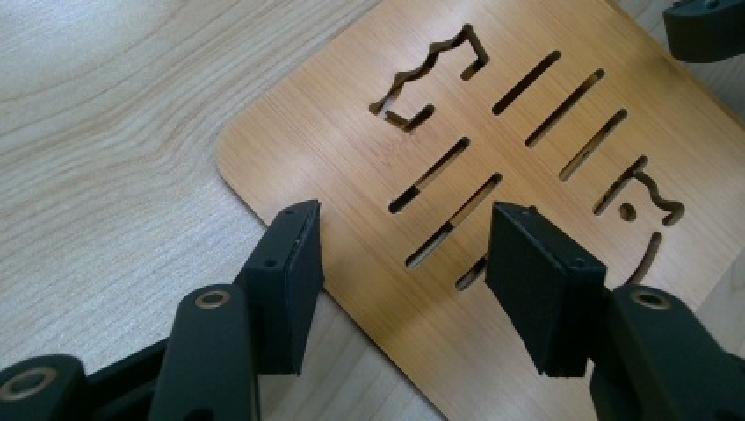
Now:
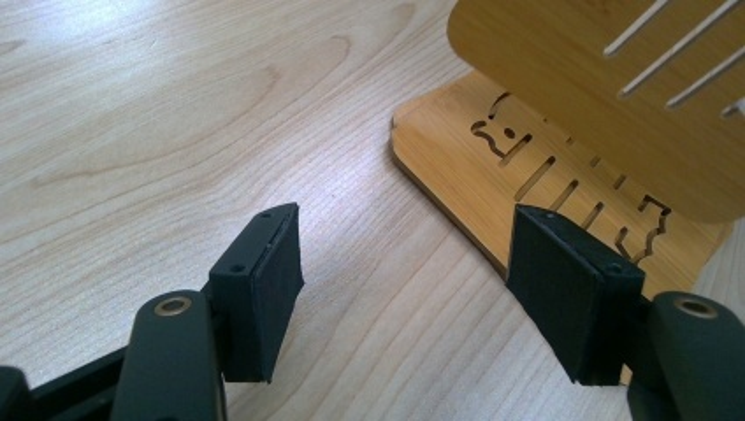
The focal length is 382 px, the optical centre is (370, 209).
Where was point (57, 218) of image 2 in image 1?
out of view
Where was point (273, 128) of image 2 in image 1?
[189, 53]
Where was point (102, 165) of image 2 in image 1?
out of view
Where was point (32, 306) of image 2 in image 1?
out of view
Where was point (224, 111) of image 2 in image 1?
[123, 32]
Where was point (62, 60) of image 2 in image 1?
out of view
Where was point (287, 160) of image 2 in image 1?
[208, 91]
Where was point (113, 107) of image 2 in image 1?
out of view
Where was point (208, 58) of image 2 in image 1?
out of view
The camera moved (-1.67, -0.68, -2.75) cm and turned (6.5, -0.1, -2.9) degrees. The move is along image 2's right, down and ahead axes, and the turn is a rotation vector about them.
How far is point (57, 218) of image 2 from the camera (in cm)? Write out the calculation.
Match in image 1: out of view, so can't triangulate
Estimated depth ≈ 12.5 cm
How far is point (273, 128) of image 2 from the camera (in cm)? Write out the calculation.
Match in image 1: (189, 53)
Lens distortion: small
Corrected for the turn = (189, 53) rotated by (-6.5, 0.1, 2.9) degrees = (204, 93)
Disparity in x = 204 − 273 = -69 px
Pixels from centre = 204 − 370 = -166 px
Depth = (focal length × move right − pixels from centre × move ahead) ÷ disparity = (382 × (-1.67) − (-166) × (-2.75)) ÷ (-69) = (-637.94 − 456.5) ÷ (-69) = -1094.44 ÷ (-69) = 15.9 cm
